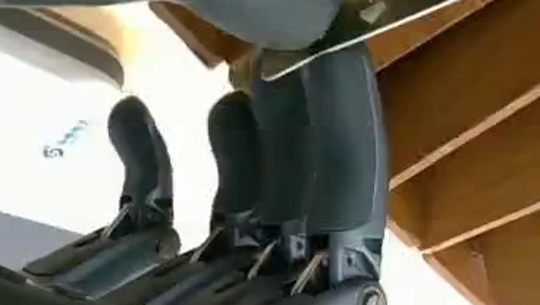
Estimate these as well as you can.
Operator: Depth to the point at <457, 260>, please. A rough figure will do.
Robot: The point at <457, 260> appears at a camera distance of 7 in.
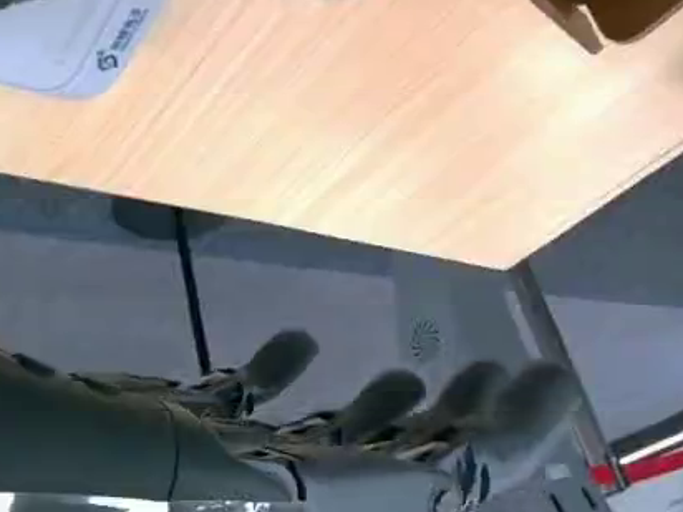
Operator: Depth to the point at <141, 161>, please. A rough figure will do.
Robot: The point at <141, 161> appears at a camera distance of 17 in.
